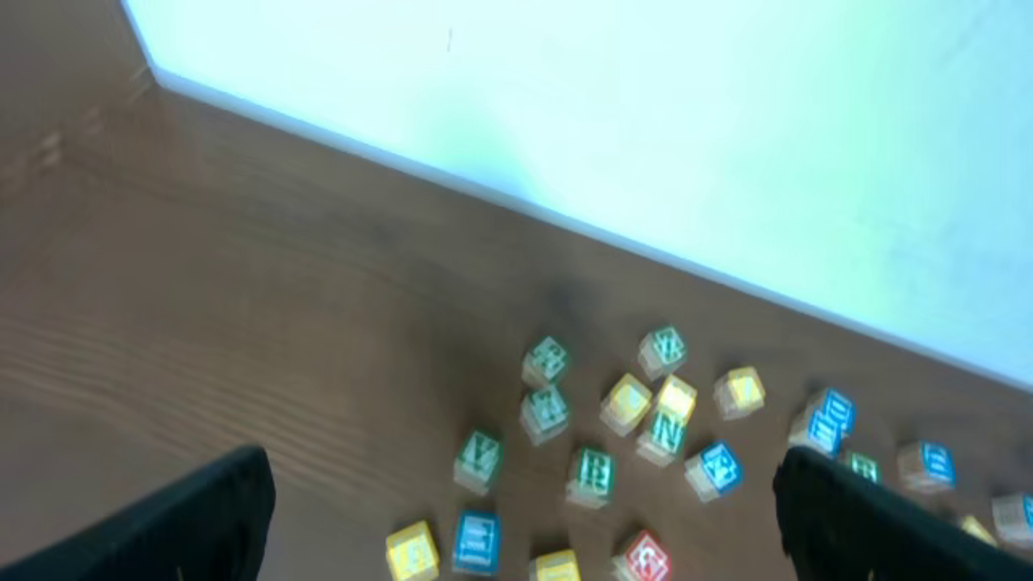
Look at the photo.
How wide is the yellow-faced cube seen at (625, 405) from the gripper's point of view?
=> That'd be about 4.9 centimeters.
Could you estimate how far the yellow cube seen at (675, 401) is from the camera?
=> Somewhere near 47.1 centimeters.
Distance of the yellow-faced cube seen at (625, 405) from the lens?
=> Somewhere near 45.9 centimeters.
